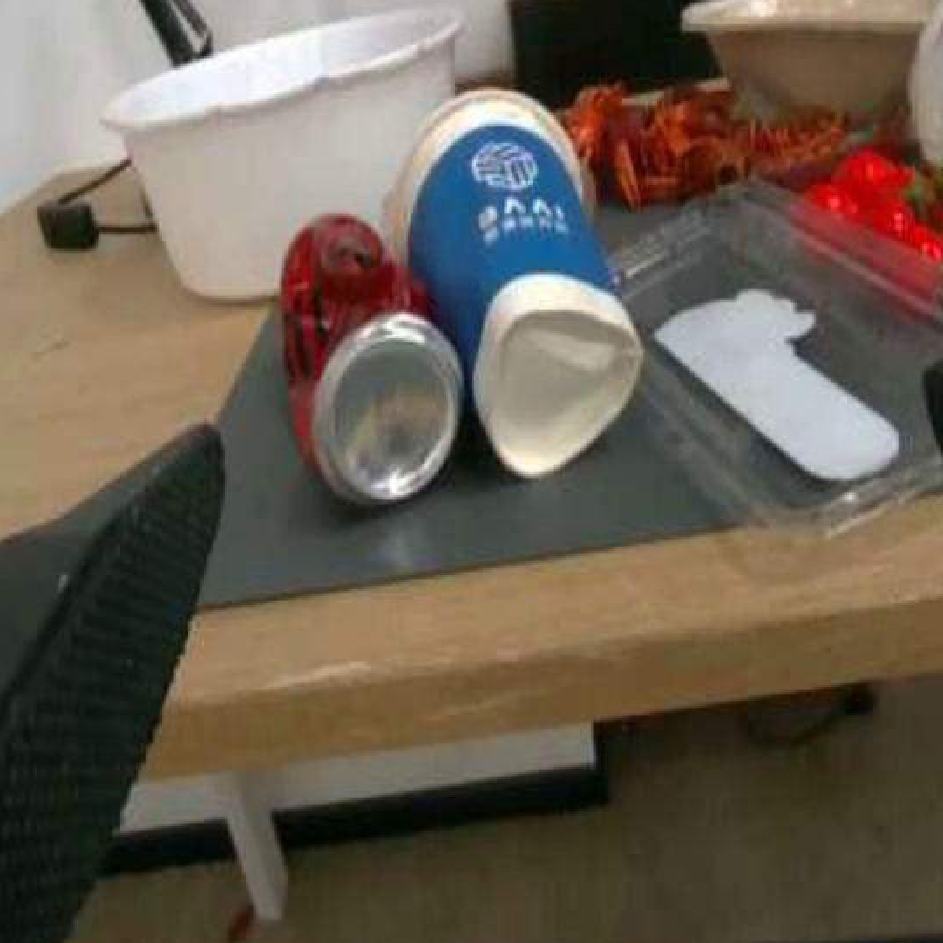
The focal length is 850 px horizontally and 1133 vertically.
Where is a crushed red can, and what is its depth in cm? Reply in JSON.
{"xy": [372, 366], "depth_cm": 28.4}
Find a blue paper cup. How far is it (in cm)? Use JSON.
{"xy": [488, 222], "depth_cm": 31.0}
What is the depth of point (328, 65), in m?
0.627
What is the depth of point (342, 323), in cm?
35.2
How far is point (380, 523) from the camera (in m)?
0.299
